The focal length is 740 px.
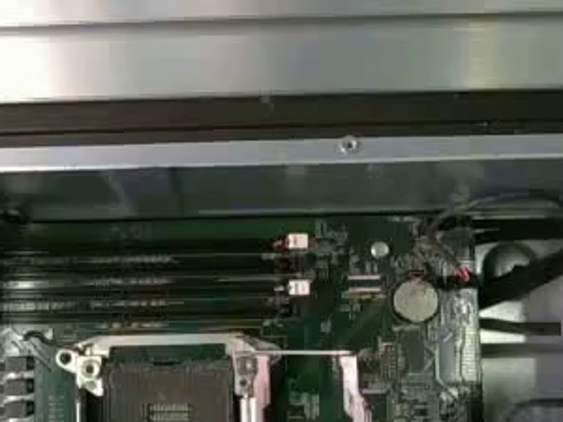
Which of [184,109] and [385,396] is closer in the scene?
[184,109]

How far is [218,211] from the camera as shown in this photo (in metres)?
0.335

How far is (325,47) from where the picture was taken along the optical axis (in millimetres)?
391

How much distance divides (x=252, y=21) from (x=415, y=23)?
0.083m

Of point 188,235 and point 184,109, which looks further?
point 188,235

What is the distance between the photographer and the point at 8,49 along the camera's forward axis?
377 mm

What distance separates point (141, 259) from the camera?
338 millimetres

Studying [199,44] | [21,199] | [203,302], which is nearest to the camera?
[21,199]

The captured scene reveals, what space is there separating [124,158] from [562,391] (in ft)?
0.856

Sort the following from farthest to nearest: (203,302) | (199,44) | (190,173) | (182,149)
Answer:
(199,44)
(203,302)
(190,173)
(182,149)

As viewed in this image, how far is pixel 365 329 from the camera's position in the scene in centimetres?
34.5

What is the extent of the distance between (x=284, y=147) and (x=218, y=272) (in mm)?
150

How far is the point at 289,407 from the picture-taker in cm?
33.6

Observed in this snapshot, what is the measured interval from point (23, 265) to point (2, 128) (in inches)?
6.04

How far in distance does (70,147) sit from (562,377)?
10.68 inches

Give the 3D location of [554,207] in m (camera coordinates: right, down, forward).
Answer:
(0.122, -0.001, 0.350)

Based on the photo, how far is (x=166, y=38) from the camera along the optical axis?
15.20 inches

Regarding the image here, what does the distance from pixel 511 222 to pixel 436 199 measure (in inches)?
2.38

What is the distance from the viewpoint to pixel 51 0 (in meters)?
0.384

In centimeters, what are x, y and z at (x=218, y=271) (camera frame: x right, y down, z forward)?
(-2.9, 2.8, 34.1)

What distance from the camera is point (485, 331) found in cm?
36.5

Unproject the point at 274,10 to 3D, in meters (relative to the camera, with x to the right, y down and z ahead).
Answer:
(-0.005, -0.103, 0.393)

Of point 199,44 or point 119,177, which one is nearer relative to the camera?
point 119,177
